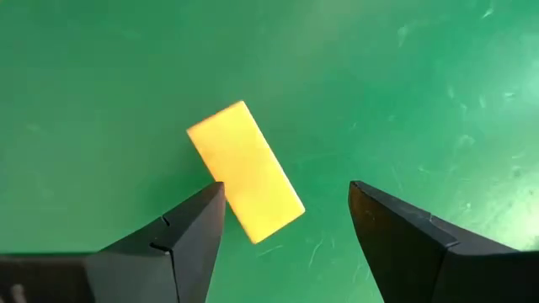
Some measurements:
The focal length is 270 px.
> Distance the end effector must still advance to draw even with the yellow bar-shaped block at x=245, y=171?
1.2 cm
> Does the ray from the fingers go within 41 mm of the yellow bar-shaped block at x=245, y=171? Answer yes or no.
yes
